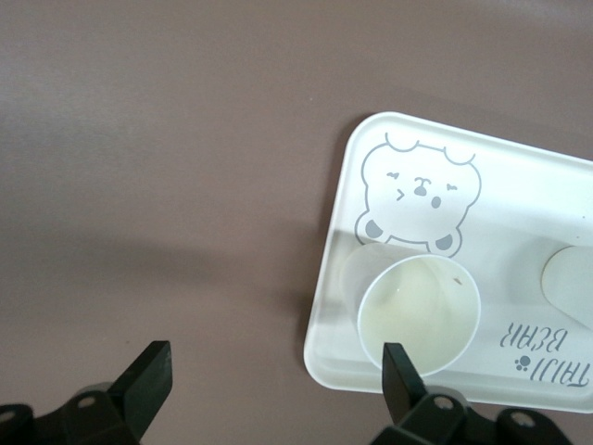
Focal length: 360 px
**How far does the hand need to go straight ahead to be even with the tray at <495, 204>?
[1] 0.139 m [2] 0.067 m**
1

**how much sideways and how much vertical for the gripper to target the tray at <495, 204>
[1] right by 0.173 m and down by 0.069 m [2] left by 0.173 m and down by 0.069 m [3] left by 0.173 m and up by 0.069 m [4] right by 0.173 m and up by 0.069 m**
4

**What is the distance that the fingertips are from the cup at <567, 275>?
[1] 0.085 m [2] 0.271 m [3] 0.482 m [4] 0.152 m**
2

